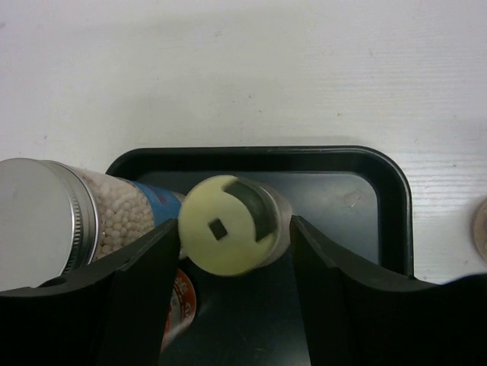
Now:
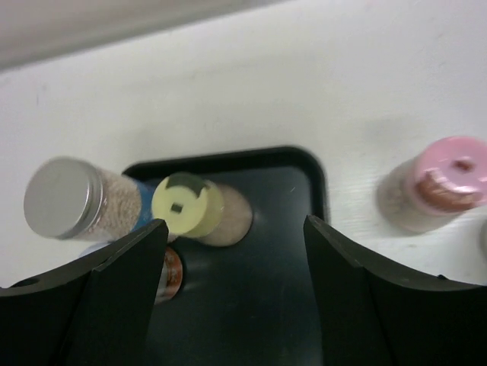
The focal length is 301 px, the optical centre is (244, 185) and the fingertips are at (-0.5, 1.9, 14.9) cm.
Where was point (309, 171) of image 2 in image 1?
[378, 183]
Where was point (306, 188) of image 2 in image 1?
[372, 204]
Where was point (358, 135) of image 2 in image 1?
[448, 138]
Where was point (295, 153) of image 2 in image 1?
[363, 156]
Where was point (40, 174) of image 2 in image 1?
out of view
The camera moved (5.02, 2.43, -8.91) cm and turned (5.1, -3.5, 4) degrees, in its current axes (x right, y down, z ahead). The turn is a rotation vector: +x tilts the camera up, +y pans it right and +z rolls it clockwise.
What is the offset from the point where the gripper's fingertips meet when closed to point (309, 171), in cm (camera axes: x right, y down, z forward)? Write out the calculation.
In image 1: (378, 183)
Lens distortion: small
Without the rotation = (378, 183) rotated by (-5.1, 3.5, -4) degrees = (401, 200)
Shift in x = 401 - 309 = 92 px
Pixels from centre = 401 - 244 = 157 px
Depth = (focal length * move right - pixels from centre * move ahead) / shift = (301 * 5.02 - 157 * (-8.91)) / 92 = (1511.02 - (-1398.87)) / 92 = 2909.89 / 92 = 31.6 cm
Right of the camera = (x - centre x) * depth / focal length = (309 - 244) * 31.6 / 301 = 6.8 cm
Down from the camera = (y - centre y) * depth / focal length = (171 - 185) * 31.6 / 301 = -1.5 cm
From the fingertips = (right, down, depth) - fingertips = (6.8, -1.5, 31.6) - (-0.5, 1.9, 14.9) = (7.3, -3.4, 16.7) cm
Would closing now pinch that exact spot? no
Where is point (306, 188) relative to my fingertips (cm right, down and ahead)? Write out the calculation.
In image 1: (372, 204)
Lens distortion: small
Without the rotation = (372, 204) rotated by (-5.1, 3.5, -4) degrees = (398, 222)
Shift in x = 398 - 306 = 92 px
Pixels from centre = 398 - 244 = 154 px
Depth = (focal length * move right - pixels from centre * move ahead) / shift = (301 * 5.02 - 154 * (-8.91)) / 92 = (1511.02 - (-1372.14)) / 92 = 2883.16 / 92 = 31.3 cm
Right of the camera = (x - centre x) * depth / focal length = (306 - 244) * 31.3 / 301 = 6.4 cm
Down from the camera = (y - centre y) * depth / focal length = (188 - 185) * 31.3 / 301 = 0.3 cm
From the fingertips = (right, down, depth) - fingertips = (6.4, 0.3, 31.3) - (-0.5, 1.9, 14.9) = (6.9, -1.6, 16.4) cm
Would closing now pinch that exact spot? no
